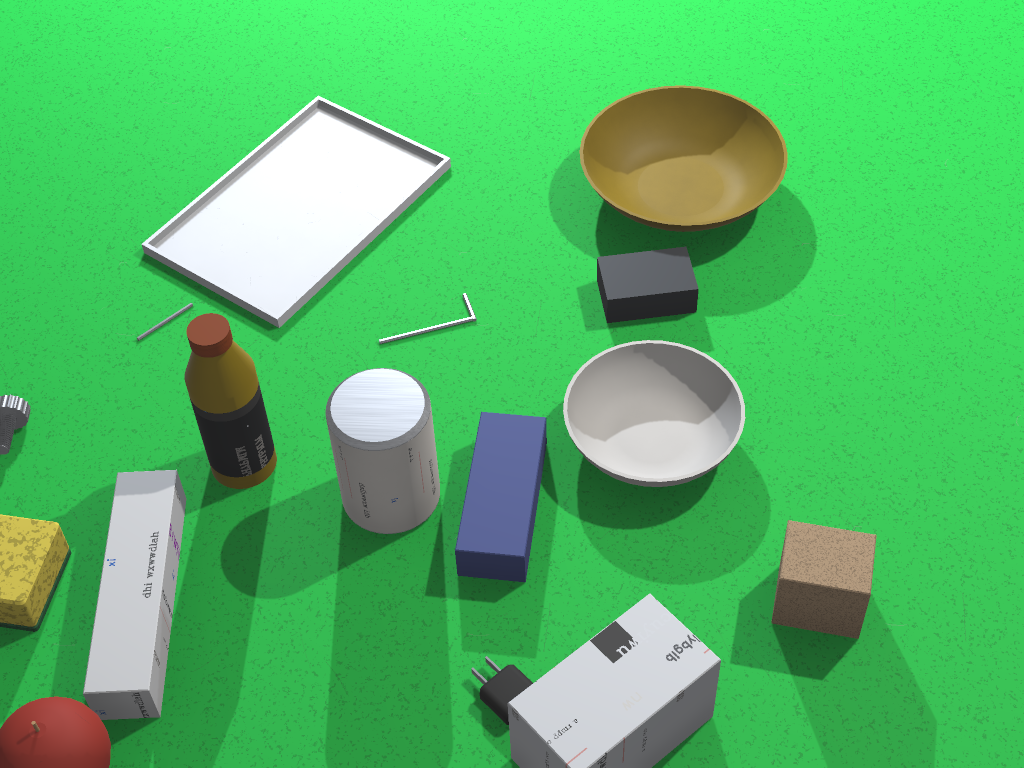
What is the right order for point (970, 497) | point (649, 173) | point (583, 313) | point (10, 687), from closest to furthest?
point (10, 687) < point (970, 497) < point (583, 313) < point (649, 173)

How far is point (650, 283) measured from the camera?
1.269 meters

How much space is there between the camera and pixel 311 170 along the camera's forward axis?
1405 mm

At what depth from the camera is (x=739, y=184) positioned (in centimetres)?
137.2

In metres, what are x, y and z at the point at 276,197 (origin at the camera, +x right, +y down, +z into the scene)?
(-0.209, -0.166, 1.384)

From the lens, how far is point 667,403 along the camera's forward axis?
1.220 metres

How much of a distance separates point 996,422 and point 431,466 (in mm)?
440

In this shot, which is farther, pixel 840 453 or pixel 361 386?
pixel 840 453

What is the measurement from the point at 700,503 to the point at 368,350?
0.302m

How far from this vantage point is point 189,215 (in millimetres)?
1372

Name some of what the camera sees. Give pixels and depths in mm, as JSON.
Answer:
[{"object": "bowl", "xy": [683, 157], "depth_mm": 1400}, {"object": "can", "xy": [384, 449], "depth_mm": 1071}]

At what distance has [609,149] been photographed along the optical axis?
1.386m

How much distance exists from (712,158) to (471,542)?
1.563ft

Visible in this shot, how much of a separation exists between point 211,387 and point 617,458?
1.017 feet

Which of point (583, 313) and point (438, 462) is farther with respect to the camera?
point (583, 313)

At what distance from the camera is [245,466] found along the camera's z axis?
45.84 inches

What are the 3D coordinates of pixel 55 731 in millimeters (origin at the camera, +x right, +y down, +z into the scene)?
(-288, 219, 984)

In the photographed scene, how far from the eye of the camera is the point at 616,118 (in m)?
1.393
